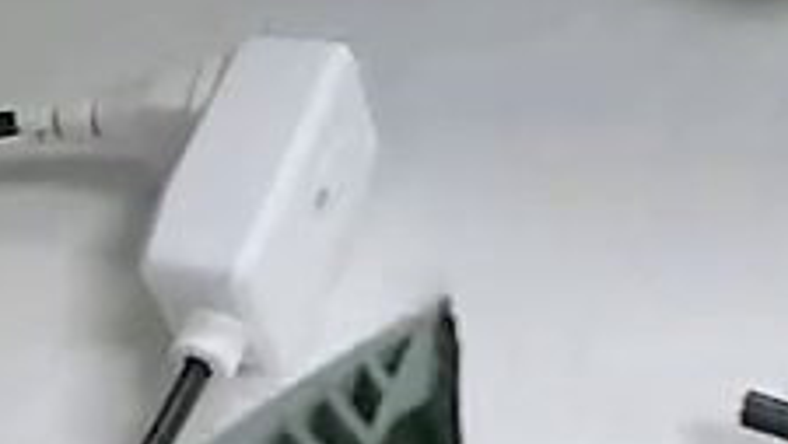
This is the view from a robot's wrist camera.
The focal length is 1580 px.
Input: Let me know the depth of the white plug seen at (264, 190).
Output: About 22.9cm from the camera.
Input: The white plug seen at (264, 190) width?
Output: I'd say 2.8cm.
Input: Longest visible extent of the white plug seen at (264, 190)?
Output: Approximately 5.2cm.
